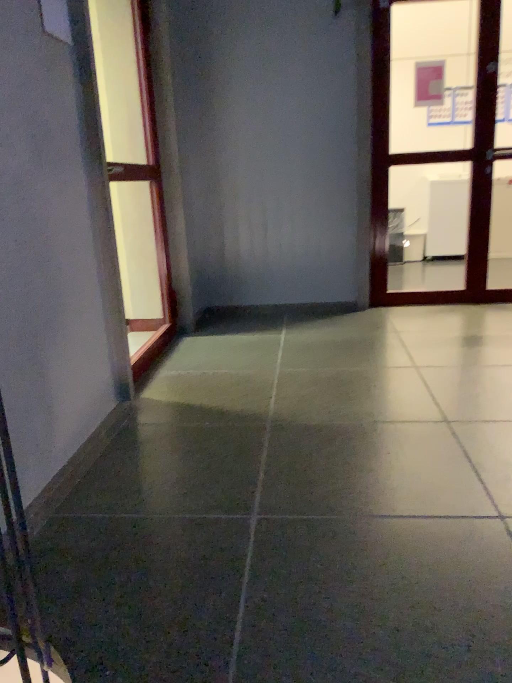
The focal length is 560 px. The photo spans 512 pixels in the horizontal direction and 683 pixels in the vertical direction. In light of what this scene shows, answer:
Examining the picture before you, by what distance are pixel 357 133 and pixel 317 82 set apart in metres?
0.44

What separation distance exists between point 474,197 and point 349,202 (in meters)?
0.91

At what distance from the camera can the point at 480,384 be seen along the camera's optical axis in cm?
265

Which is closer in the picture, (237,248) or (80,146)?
(80,146)

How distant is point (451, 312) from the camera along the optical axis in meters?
3.99

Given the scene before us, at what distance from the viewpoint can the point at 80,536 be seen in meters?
1.65

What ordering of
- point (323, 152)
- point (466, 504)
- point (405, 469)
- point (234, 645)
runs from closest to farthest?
1. point (234, 645)
2. point (466, 504)
3. point (405, 469)
4. point (323, 152)

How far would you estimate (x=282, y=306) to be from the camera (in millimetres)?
4305

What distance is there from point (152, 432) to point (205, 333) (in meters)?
1.56

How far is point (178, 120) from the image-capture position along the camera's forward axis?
4.00 metres

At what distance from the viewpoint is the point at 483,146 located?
394 centimetres

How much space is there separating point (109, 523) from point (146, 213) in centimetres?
245

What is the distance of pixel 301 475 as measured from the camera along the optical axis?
6.39 ft

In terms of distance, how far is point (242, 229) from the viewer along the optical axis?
4176 millimetres

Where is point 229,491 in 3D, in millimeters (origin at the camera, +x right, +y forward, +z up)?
(-85, 1872, -520)

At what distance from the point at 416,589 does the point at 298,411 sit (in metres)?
1.15

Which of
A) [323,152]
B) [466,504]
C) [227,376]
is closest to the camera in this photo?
[466,504]

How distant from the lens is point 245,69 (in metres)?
3.88

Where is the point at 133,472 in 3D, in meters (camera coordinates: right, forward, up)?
(-0.43, 2.02, -0.49)

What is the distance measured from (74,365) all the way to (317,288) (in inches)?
97.5

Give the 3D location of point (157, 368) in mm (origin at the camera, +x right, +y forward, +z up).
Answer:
(-542, 3139, -190)

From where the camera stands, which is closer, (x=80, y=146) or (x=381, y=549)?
(x=381, y=549)
